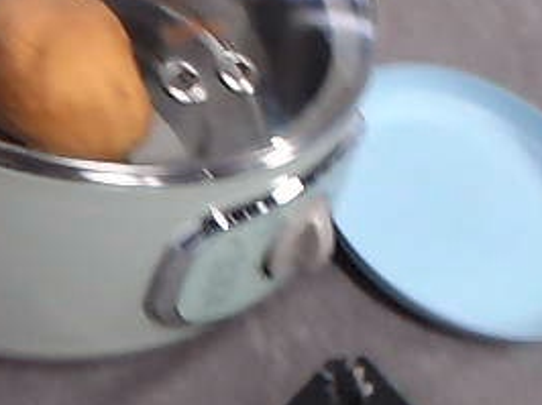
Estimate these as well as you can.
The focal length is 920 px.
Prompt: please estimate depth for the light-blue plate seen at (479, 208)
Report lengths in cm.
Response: 54.2 centimeters

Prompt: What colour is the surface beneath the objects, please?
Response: Grey.

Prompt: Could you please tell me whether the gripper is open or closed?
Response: It appears closed.

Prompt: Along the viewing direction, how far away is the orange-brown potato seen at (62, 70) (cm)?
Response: 37.8 centimeters

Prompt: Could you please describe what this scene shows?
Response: A pale green pot with a shiny metal rim and a metal handle sits on a grey surface, with a rounded orange-brown item inside it that looks like a potato. To the right of the pot is a light-blue plate. The dark tips of a gripper are visible at the bottom edge, and the picture is somewhat blurry.

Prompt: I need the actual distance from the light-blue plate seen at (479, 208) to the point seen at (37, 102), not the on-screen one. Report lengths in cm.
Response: 27.4 centimeters

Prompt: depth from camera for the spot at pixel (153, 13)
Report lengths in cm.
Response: 47.1 centimeters

